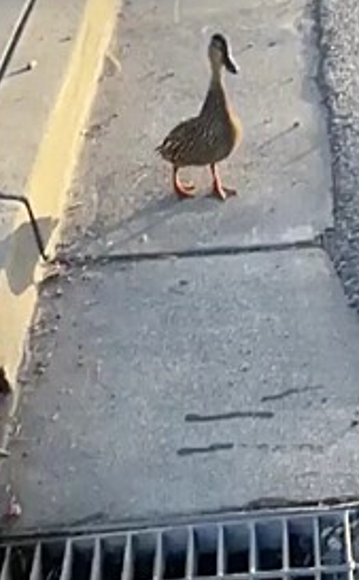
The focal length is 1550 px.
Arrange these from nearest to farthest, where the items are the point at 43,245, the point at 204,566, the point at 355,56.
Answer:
the point at 204,566
the point at 43,245
the point at 355,56

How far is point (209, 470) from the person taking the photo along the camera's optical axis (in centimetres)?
325

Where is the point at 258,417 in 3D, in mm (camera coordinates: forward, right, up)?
(3403, 172, -279)

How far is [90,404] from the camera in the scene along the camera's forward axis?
3.51 metres

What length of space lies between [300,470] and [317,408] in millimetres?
221

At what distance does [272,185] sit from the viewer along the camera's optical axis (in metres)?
4.37

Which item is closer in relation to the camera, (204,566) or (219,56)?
(204,566)

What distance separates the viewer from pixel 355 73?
496 cm

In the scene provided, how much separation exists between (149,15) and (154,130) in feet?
3.21

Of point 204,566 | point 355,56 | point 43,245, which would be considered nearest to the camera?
point 204,566

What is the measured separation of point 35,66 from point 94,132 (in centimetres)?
27

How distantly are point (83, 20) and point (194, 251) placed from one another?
127cm

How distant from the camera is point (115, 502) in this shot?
10.5 ft

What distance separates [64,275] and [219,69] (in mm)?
742

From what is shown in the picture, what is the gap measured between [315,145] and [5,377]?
1424 mm

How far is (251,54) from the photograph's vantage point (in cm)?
517

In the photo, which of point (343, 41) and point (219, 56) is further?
point (343, 41)

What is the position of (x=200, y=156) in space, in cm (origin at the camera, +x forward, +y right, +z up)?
(425, 6, 37)

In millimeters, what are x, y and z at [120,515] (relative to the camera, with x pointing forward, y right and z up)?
(3154, -121, -457)

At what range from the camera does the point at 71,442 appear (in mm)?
3382

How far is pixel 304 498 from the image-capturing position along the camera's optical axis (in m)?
3.15

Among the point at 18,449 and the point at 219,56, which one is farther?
the point at 219,56

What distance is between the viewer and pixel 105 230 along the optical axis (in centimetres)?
423
